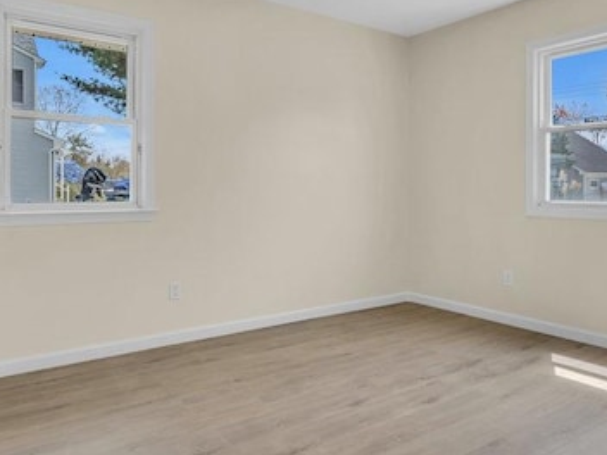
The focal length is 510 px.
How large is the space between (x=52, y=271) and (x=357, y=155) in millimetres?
2838

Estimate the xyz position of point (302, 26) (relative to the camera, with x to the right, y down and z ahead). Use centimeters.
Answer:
(-1, -179, 443)

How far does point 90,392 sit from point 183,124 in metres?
1.92

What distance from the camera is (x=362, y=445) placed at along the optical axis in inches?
94.3

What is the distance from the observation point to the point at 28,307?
3275 mm

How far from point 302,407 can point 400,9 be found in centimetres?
340

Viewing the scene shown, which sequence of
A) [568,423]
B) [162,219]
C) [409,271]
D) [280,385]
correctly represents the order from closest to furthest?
1. [568,423]
2. [280,385]
3. [162,219]
4. [409,271]

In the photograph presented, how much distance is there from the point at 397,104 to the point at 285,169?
1563mm

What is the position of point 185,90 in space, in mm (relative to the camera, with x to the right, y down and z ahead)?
(-892, -1043, 3799)

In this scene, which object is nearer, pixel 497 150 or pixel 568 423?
pixel 568 423

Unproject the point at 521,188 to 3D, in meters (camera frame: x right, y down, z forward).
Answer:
(1.85, -0.34, 4.31)

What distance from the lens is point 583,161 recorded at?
3.97 meters

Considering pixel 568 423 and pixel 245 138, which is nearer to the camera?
pixel 568 423

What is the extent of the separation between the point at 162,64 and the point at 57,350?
82.6 inches

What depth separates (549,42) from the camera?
399 cm

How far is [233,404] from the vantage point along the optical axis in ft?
9.32

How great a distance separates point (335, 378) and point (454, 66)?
3.17 meters

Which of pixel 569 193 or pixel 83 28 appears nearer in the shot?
pixel 83 28

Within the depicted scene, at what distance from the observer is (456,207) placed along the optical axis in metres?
4.87

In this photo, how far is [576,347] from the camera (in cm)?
381

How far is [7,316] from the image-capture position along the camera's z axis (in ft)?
10.5

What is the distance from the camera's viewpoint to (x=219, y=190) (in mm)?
4040

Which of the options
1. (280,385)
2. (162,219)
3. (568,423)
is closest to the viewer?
(568,423)
